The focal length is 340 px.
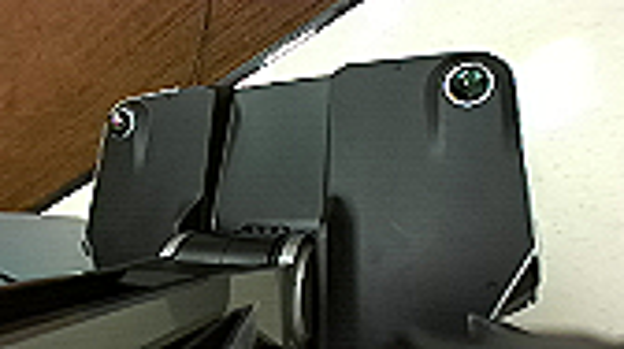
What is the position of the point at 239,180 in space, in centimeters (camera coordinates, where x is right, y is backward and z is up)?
(-10.9, -51.4, -0.9)

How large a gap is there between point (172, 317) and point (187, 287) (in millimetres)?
18

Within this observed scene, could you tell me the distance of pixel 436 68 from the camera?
0.418 meters

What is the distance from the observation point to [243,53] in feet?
2.727

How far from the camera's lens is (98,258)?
52.2 centimetres

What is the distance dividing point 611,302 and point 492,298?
377 mm

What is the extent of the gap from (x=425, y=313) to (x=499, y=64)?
0.289 m

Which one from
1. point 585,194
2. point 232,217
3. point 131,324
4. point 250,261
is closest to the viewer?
point 131,324

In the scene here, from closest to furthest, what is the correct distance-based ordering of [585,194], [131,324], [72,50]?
[131,324] → [585,194] → [72,50]

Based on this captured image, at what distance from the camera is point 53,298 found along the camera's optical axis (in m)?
0.203

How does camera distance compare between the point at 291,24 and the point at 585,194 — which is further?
the point at 291,24

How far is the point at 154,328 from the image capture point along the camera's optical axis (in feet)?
0.604

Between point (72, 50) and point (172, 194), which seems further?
point (72, 50)

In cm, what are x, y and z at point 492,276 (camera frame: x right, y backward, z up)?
(19.1, -35.3, -10.8)

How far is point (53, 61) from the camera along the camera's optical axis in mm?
1018

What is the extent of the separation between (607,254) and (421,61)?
0.476 meters

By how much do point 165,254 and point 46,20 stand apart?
1.103 metres

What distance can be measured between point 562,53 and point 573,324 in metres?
0.495

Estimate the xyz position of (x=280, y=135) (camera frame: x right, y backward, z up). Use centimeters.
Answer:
(-4.7, -51.8, 6.0)

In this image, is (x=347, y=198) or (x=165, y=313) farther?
(x=347, y=198)

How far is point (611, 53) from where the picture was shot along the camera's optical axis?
625 mm

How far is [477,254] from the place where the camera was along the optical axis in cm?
36.3

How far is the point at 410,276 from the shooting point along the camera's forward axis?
37.3 centimetres
